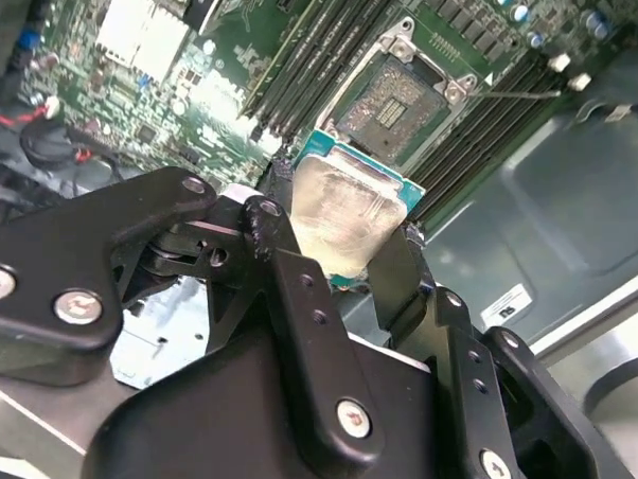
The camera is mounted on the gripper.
What's the range from the camera to the point at (222, 394)? Tell me briefly. Answer: The point at (222, 394) is at a depth of 6.3 cm.
In the actual world, the point at (562, 241) is how far from the point at (222, 394)? Use a full sentence. Answer: The point at (562, 241) and the point at (222, 394) sit about 22.8 cm from each other.
Depth to the point at (584, 9), please. Use a full sentence. Answer: Judging by eye, the point at (584, 9) is 25.2 cm from the camera.
The point at (278, 341) vs the point at (562, 241): is the first one farther from the camera? Yes or no? Answer: No
Along the viewing direction, how far away is the point at (414, 342)? Use a full sentence. Answer: Judging by eye, the point at (414, 342) is 11.1 cm from the camera.
